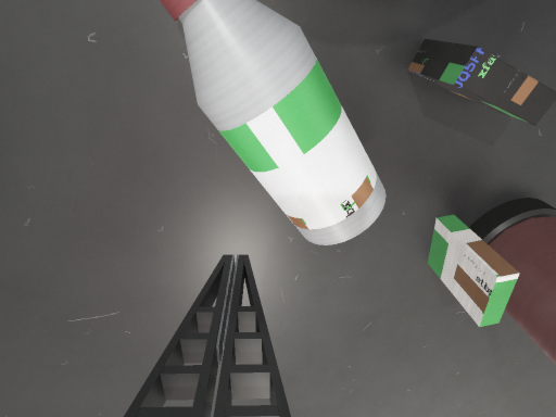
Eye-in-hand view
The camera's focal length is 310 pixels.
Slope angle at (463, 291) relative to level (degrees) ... 90
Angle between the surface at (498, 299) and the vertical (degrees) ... 90
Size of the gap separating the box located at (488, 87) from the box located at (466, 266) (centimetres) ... 8.9
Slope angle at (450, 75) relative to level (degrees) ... 90
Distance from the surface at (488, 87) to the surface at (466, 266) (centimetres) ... 13.1
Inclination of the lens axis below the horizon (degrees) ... 57
